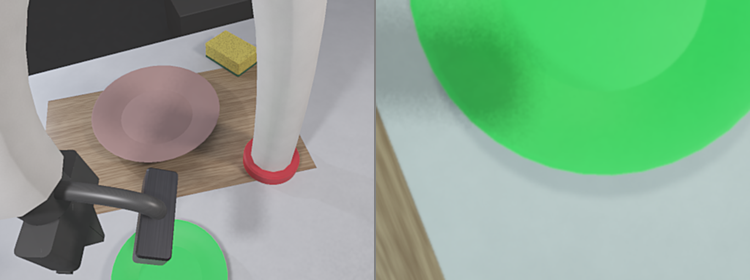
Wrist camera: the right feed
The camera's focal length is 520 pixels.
what is distance of point (545, 129) to the camera
A rough figure will do. Reply in plain English.

The camera is 23 cm from point (545, 129).

Tell me how far it is between point (613, 26) and point (540, 169). A rough figure will do. Reply in plain English.

That's roughly 8 cm.

How far away from the viewer does point (613, 26) sit? A rough figure will do. Reply in plain English.

Maybe 22 cm.

